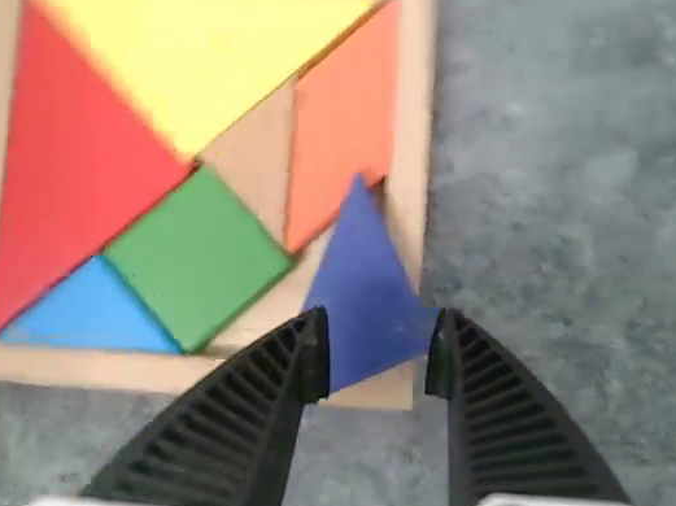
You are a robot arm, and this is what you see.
**distance from camera to the spot at (x=528, y=113)?**
0.165 meters

**Length of the straight line joining the spot at (x=635, y=344) and the spot at (x=507, y=257)?**
0.041 meters

**Quick one: depth of the spot at (x=507, y=257)?**
0.163 meters

**I need the actual distance from the spot at (x=186, y=134) to the spot at (x=528, y=113), not the on-screen one.**
0.095 meters

**From where this photo was taken, how far away is the spot at (x=384, y=123)?**
0.157 meters

**From where this photo was taken, how far away is the spot at (x=594, y=36)?**
0.165 meters

**What's the distance to the spot at (x=635, y=344) from the camera position?**
0.161 meters

**How far apart are the spot at (x=594, y=36) and the spot at (x=73, y=439) in real space, point to point?**
0.183 meters

